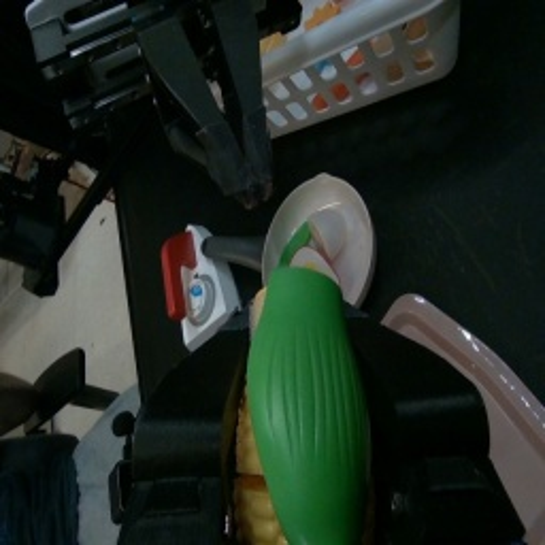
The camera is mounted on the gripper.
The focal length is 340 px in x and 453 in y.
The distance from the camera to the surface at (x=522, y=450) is 22.3cm.
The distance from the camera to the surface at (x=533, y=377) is 22.8cm.
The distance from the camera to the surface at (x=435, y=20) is 26.1cm.
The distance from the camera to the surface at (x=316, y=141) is 39.2cm.
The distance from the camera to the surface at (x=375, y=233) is 32.2cm.
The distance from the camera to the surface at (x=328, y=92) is 33.9cm.
